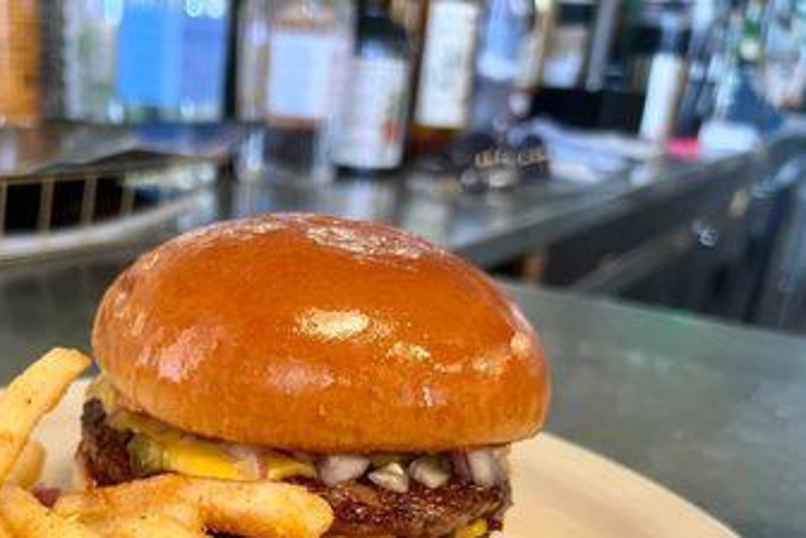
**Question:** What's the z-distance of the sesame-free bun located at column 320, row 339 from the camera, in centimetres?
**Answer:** Looks like 38.5 centimetres.

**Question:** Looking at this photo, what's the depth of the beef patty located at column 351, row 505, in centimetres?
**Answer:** The depth is 39.1 centimetres.

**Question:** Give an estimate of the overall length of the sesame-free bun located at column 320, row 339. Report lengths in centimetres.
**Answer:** 10.5 centimetres, roughly.

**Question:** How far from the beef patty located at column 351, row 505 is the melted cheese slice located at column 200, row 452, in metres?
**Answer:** The distance is about 0.039 metres.

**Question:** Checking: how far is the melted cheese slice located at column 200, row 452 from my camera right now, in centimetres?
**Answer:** About 39.9 centimetres.

